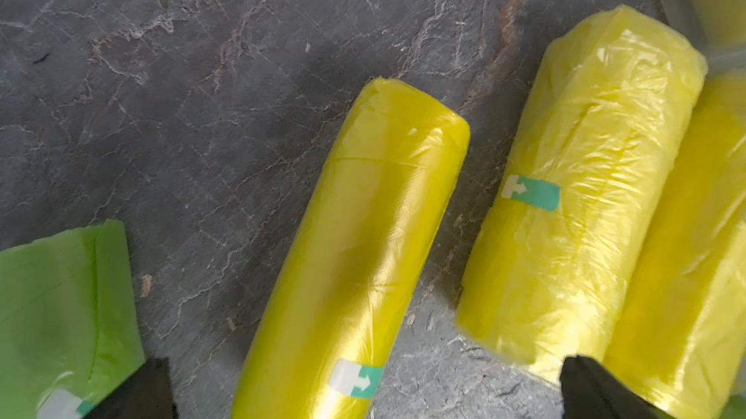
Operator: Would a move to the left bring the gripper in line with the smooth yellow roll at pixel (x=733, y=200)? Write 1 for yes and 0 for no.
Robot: 0
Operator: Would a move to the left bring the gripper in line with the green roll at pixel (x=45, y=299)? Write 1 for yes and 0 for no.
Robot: 1
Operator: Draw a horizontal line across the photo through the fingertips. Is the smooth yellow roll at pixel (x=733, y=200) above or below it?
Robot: Above.
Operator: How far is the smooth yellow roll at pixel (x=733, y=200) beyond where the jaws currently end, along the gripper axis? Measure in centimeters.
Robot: 8 centimeters.
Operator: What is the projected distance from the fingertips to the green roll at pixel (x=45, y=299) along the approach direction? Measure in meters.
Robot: 0.04 meters.
